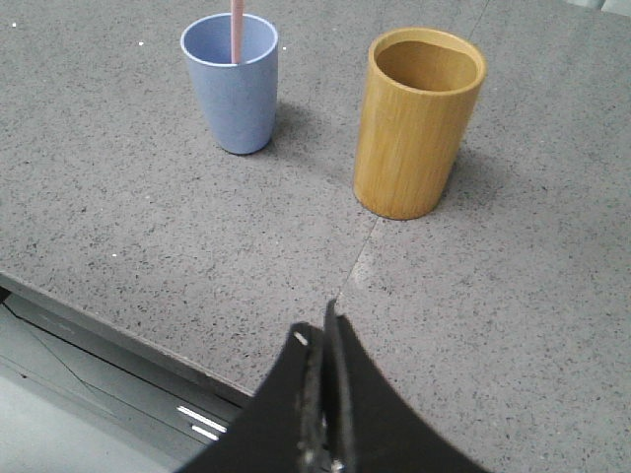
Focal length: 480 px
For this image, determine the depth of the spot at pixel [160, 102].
About 51.0 centimetres.
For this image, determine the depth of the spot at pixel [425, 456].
About 6.3 centimetres.
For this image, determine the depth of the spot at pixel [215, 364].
About 33.4 centimetres.
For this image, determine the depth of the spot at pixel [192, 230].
About 40.6 centimetres.
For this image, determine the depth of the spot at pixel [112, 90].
About 52.2 centimetres.
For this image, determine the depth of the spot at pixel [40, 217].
About 41.2 centimetres.
